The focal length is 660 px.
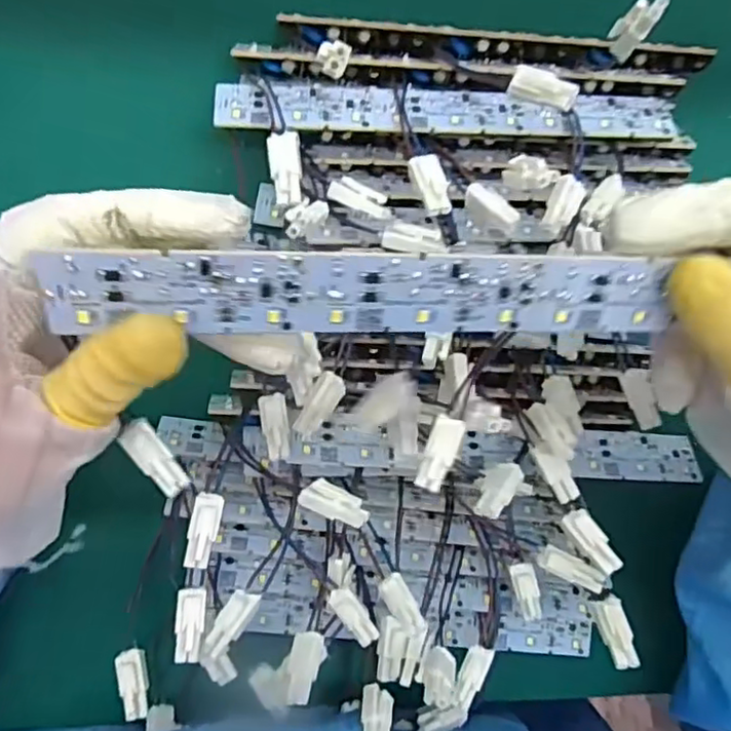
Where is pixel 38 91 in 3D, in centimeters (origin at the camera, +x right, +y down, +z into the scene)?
(-20.3, -17.0, 40.8)

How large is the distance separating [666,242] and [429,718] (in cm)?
22.6

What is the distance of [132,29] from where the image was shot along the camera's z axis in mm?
446

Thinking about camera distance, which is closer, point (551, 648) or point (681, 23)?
point (551, 648)

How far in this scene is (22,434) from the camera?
0.167m

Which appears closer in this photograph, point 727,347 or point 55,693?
point 727,347

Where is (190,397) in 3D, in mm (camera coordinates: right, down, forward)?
(-80, 15, 299)

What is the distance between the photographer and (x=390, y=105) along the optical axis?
0.895ft

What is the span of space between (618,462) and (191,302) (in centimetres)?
21.3

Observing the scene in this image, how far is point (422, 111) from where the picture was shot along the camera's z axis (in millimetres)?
272

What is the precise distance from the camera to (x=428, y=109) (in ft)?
0.894

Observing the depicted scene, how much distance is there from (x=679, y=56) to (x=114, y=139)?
35.3 centimetres

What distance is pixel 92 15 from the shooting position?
1.389 feet

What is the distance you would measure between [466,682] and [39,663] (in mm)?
192

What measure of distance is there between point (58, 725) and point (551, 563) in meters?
0.236

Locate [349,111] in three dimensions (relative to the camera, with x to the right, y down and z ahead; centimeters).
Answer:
(-0.6, -10.4, 26.8)

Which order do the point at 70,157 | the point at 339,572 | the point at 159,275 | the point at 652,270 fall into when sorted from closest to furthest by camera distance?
the point at 159,275
the point at 652,270
the point at 339,572
the point at 70,157

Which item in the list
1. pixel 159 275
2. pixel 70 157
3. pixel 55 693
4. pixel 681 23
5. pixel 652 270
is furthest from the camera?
pixel 681 23

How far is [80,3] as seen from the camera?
0.415m

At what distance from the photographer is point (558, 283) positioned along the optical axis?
0.180 m

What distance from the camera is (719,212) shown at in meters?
0.171

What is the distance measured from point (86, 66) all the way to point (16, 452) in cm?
35.2
